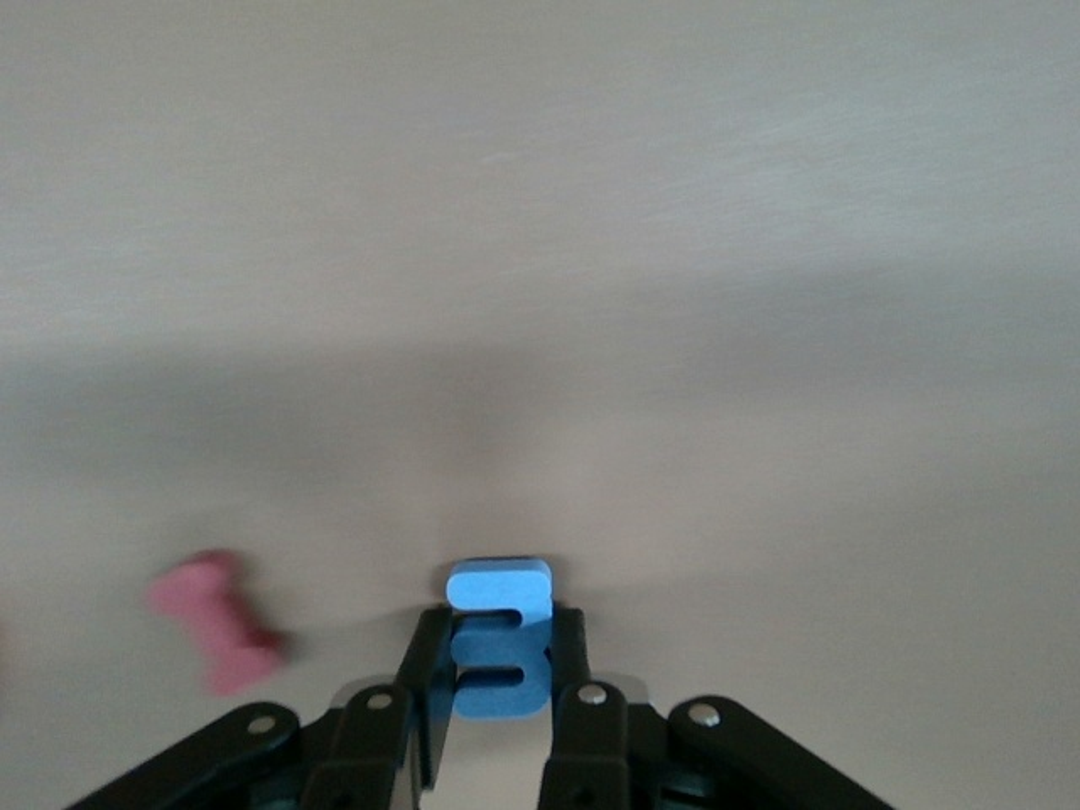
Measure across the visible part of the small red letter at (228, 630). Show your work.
Physical span ≈ 3.4 cm
Opposite edges: (182, 560), (262, 680)
Span in the image = √((262 − 182)² + (680 − 560)²) = 144 px
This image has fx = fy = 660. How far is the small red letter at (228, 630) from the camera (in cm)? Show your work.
Depth = focal length × physical span / span in the image = 660 × 3.4 / 144 = 15.6 cm
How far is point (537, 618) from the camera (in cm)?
15.2
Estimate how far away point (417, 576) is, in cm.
16.0
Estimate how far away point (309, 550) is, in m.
0.157
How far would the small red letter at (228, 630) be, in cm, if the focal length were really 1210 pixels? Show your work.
Depth = focal length × physical span / span in the image = 1210 × 3.4 / 144 = 28.6 cm
